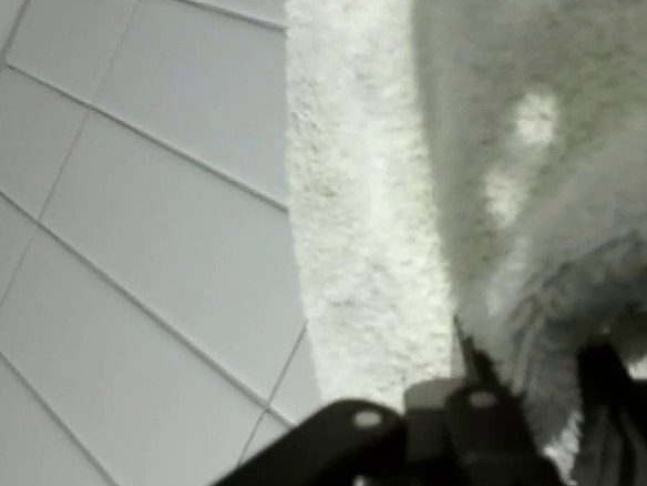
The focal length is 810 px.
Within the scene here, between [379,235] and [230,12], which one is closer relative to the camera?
[379,235]

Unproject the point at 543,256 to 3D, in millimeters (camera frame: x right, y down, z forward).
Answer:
(38, 2, 138)

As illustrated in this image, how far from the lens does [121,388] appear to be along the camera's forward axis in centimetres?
39.1

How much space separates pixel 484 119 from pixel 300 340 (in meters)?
0.184

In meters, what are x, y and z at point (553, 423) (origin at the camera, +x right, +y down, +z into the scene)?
(0.041, 0.032, 0.140)

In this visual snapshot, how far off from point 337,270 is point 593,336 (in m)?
0.066

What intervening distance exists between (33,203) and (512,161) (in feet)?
1.293

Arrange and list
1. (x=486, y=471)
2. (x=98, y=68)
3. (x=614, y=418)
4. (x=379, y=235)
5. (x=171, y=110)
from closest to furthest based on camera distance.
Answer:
(x=486, y=471) → (x=614, y=418) → (x=379, y=235) → (x=171, y=110) → (x=98, y=68)

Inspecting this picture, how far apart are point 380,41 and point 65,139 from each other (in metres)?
0.346

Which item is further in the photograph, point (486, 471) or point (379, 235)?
point (379, 235)

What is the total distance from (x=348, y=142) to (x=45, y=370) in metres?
0.306

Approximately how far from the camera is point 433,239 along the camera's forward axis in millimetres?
170

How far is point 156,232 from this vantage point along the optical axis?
0.406 meters

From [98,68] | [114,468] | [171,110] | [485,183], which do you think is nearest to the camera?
[485,183]

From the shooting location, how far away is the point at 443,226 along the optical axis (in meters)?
0.164

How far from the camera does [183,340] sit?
0.373 metres

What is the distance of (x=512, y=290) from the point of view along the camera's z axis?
0.467ft

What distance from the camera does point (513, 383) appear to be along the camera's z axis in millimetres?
136

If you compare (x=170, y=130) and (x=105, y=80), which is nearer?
(x=170, y=130)

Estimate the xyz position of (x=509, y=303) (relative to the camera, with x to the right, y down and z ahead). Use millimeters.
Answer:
(33, 11, 142)

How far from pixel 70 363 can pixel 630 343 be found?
1.111ft

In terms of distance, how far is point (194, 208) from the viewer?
392mm

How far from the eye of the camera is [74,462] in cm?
40.0
